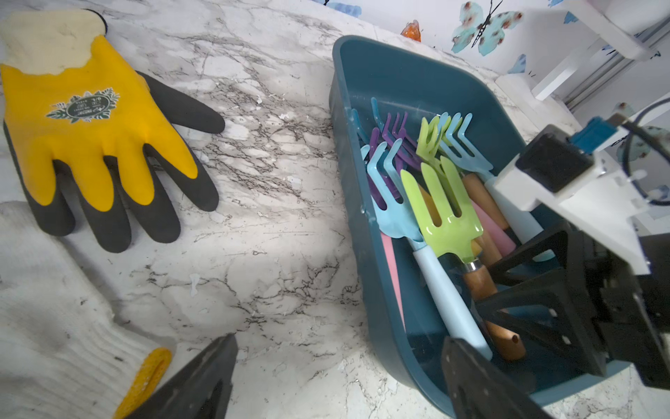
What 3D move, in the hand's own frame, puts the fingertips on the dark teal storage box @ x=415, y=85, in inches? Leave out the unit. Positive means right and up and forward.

(4.4, 3.5, 12.5)

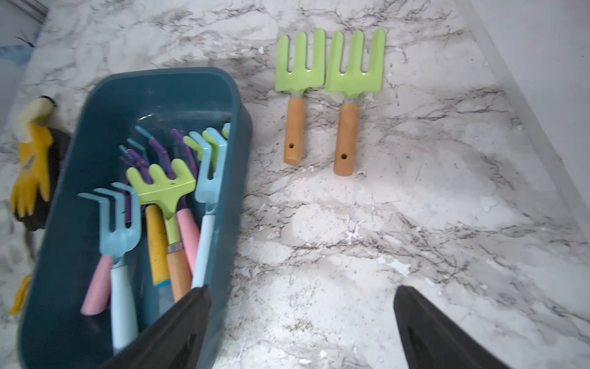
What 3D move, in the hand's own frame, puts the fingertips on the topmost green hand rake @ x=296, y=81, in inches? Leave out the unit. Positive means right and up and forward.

(-0.1, 3.1, 9.9)

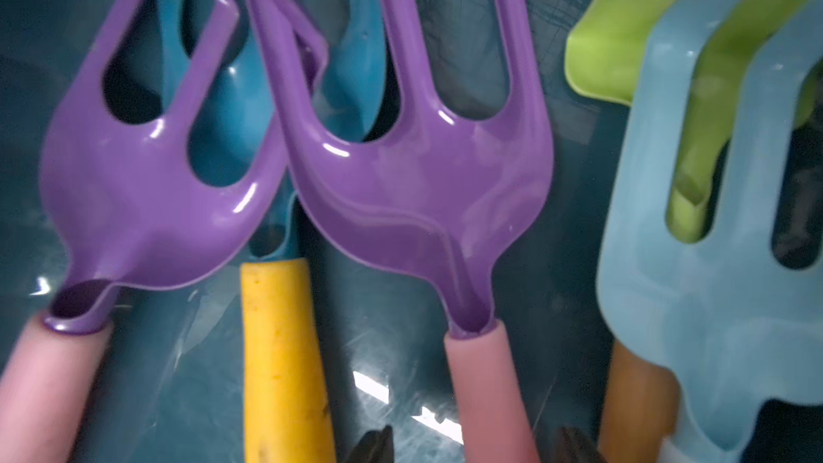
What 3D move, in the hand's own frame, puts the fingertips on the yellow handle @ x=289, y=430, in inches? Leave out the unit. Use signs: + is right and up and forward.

(-1.9, 0.2, 0.1)

